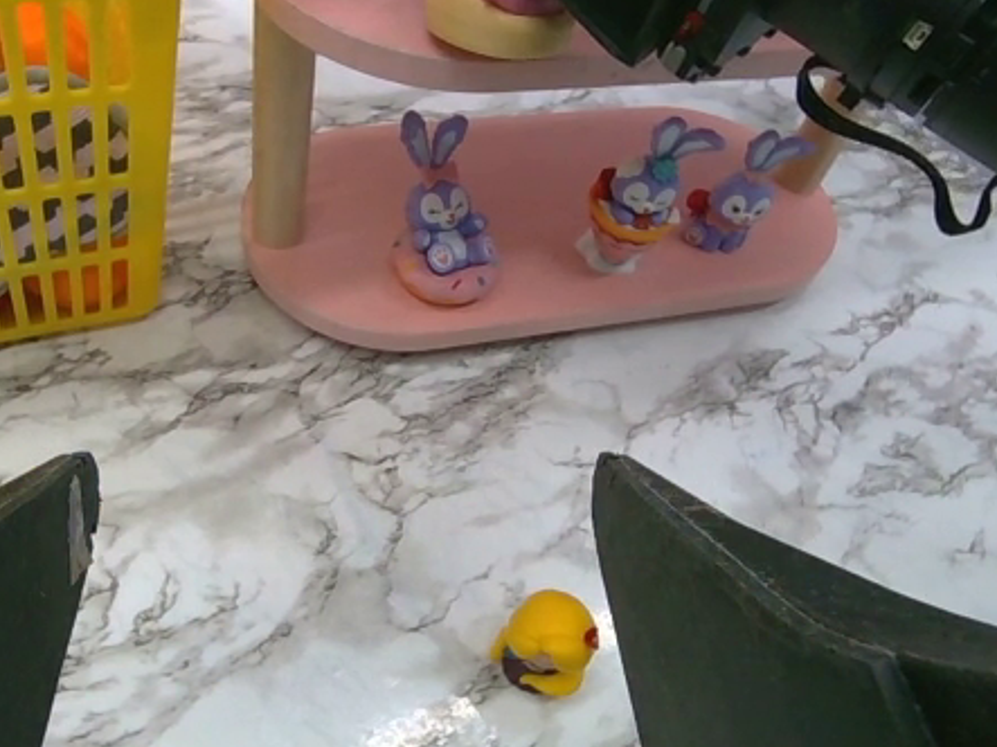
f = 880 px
Give the depth of the yellow figurine @ column 545, row 644 relative to the camera. Answer in cm.

35.5 cm

Would the yellow figurine @ column 545, row 644 go between two walls 2.4 cm apart?

No

what is distance of the purple bunny figurine @ column 725, row 210 to the camera
Answer in cm.

51.9 cm

I want to know how far the bottom tier @ column 532, row 167 is from the camera. Answer in cm.

57.6 cm

